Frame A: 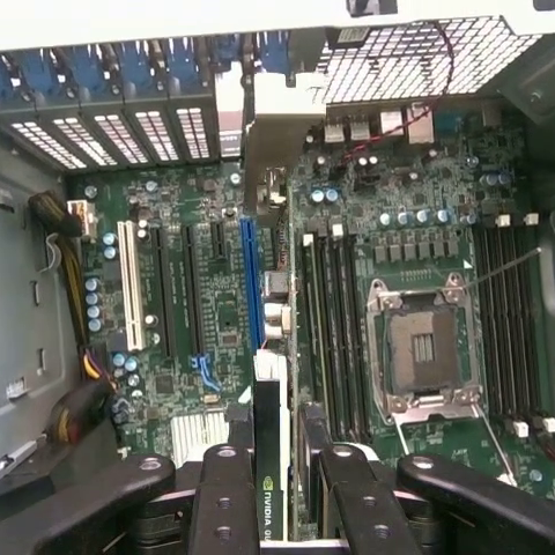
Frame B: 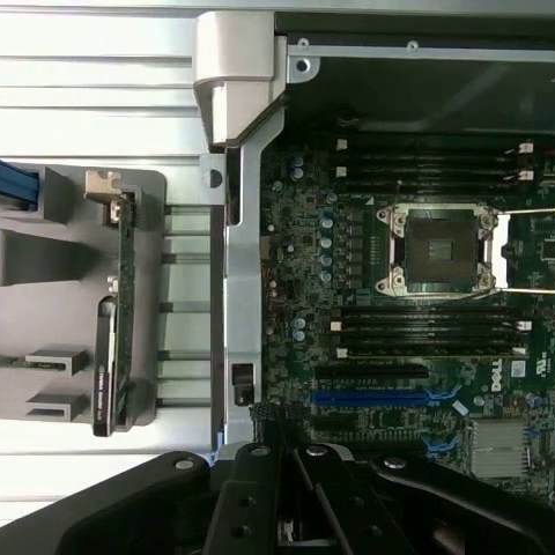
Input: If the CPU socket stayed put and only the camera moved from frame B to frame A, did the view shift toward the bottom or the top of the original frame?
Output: The top.
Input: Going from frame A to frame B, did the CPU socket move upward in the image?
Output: Yes.
